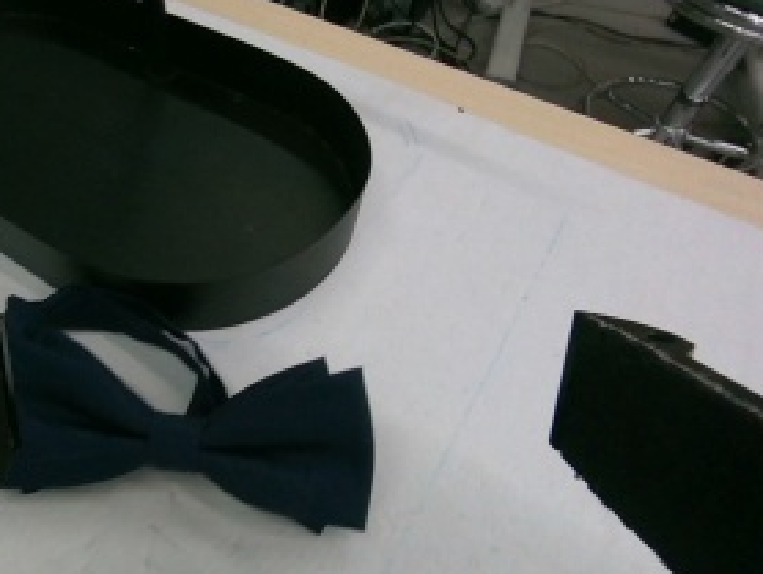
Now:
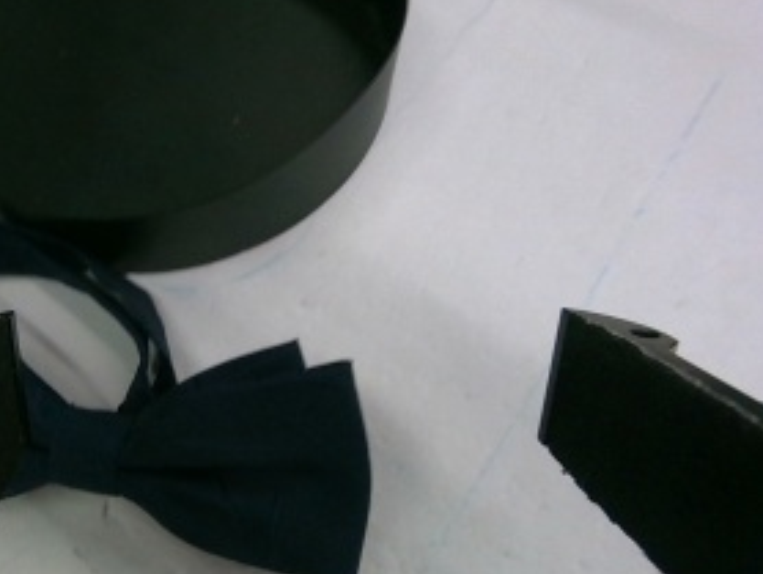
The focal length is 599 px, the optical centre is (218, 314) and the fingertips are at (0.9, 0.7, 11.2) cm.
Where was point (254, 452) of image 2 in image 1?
[298, 433]
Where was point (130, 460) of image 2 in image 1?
[211, 441]
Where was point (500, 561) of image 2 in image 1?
[458, 521]
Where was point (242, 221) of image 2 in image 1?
[264, 293]
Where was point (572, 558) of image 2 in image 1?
[504, 517]
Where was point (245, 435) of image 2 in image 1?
[292, 420]
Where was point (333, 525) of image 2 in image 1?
[350, 487]
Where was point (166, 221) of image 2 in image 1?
[212, 288]
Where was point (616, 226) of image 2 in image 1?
[511, 306]
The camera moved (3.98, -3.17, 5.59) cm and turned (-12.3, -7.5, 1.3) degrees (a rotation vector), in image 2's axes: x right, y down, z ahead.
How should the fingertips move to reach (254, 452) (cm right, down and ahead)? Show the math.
Match in image 1: (298, 433)
Lens distortion: small
Without the rotation = (298, 433) rotated by (12.3, 7.5, -1.3) degrees = (379, 301)
Disparity in y = 301 - 452 = -151 px
Pixels from centre = 301 - 314 = -13 px
Depth = (focal length * move down - pixels from centre * move ahead) / disparity = (599 * (-3.17) - (-13) * 5.59) / (-151) = (-1898.83 - (-72.67)) / (-151) = -1826.16 / (-151) = 12.1 cm
Right of the camera = (x - centre x) * depth / focal length = (254 - 218) * 12.1 / 599 = 0.7 cm
Down from the camera = (y - centre y) * depth / focal length = (452 - 314) * 12.1 / 599 = 2.8 cm
From the fingertips = (right, down, depth) - fingertips = (0.7, 2.8, 12.1) - (0.9, 0.7, 11.2) = (-0.2, 2.1, 0.9) cm
Between the fingers? no
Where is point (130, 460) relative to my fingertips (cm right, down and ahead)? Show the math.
Match in image 1: (211, 441)
Lens distortion: small
Without the rotation = (211, 441) rotated by (12.3, 7.5, -1.3) degrees = (291, 310)
Disparity in x = 291 - 130 = 161 px
Pixels from centre = 291 - 218 = 73 px
Depth = (focal length * move right - pixels from centre * move ahead) / disparity = (599 * 3.98 - 73 * 5.59) / 161 = (2384.02 - 408.07) / 161 = 1975.95 / 161 = 12.3 cm
Right of the camera = (x - centre x) * depth / focal length = (130 - 218) * 12.3 / 599 = -1.8 cm
Down from the camera = (y - centre y) * depth / focal length = (460 - 314) * 12.3 / 599 = 3.0 cm
From the fingertips = (right, down, depth) - fingertips = (-1.8, 3.0, 12.3) - (0.9, 0.7, 11.2) = (-2.7, 2.3, 1.1) cm
Between the fingers? no
